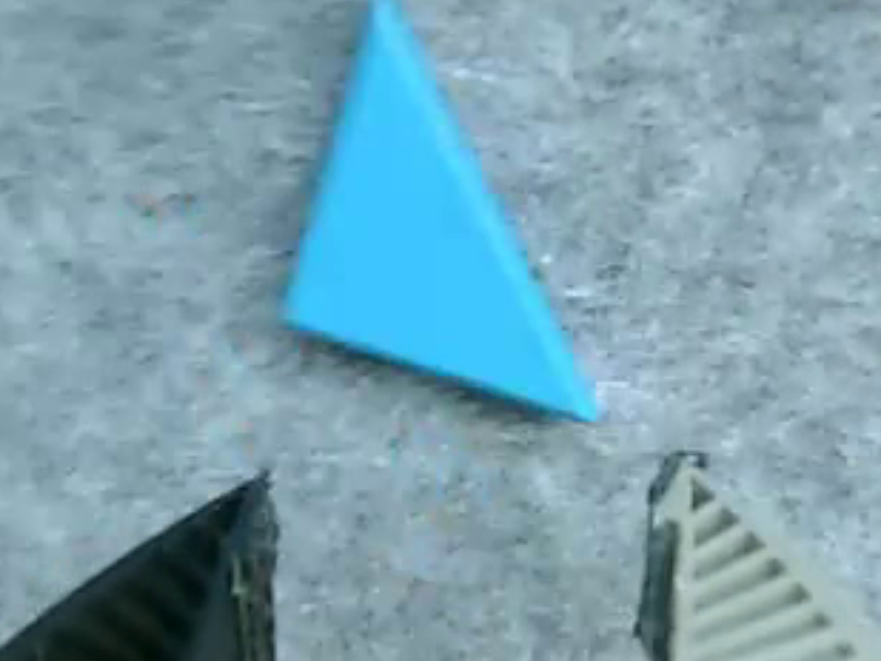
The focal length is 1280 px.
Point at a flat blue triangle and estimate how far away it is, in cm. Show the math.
Location: (423, 232)
Edge pixels: (282, 310), (496, 200)
Span in pixels = sqrt((496 - 282)^2 + (310 - 200)^2) = 241 px
Actual span: about 2.4 cm
Distance = focal length * actual span / span in pixels = 1280 * 2.4 / 241 = 12.7 cm
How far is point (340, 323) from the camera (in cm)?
13.0
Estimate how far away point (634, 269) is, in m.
0.13
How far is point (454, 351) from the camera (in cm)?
13.0
